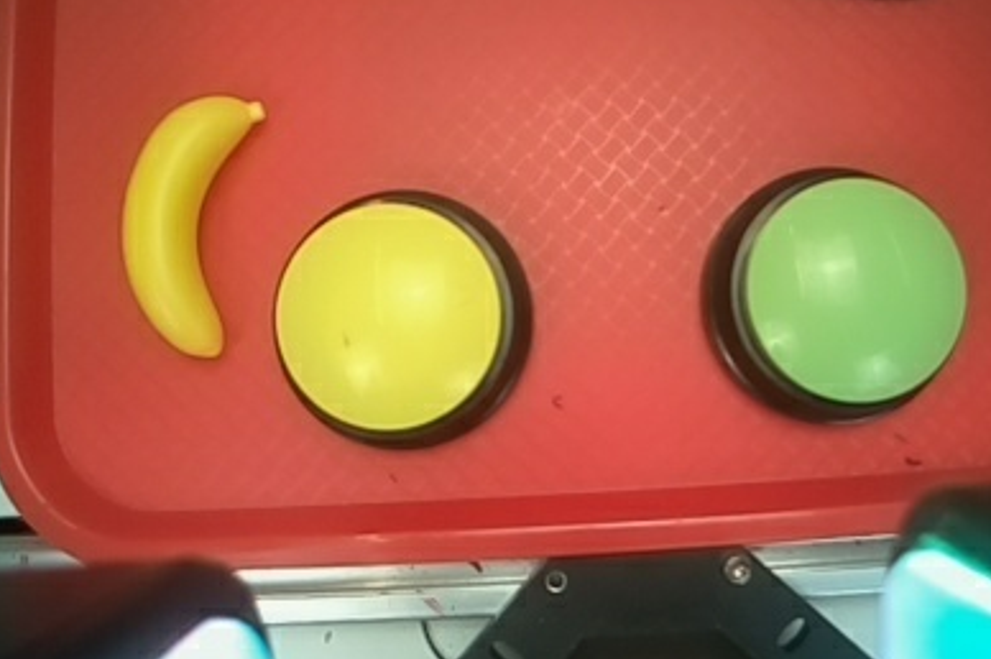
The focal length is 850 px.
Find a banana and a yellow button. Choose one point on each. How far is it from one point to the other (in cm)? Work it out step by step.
Banana: at (200, 134), depth: about 27.9 cm
Yellow button: at (392, 300), depth: about 26.0 cm
Gap in the image plane: about 8.9 cm
Depth gap = 27.9 - 26.0 = 1.9 cm
Total distance = sqrt(gap in the image plane^2 + depth gap^2) = sqrt(8.9^2 + 1.9^2) = 9.1 cm
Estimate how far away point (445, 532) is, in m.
0.28
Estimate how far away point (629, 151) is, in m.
0.30
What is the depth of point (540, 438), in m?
0.29
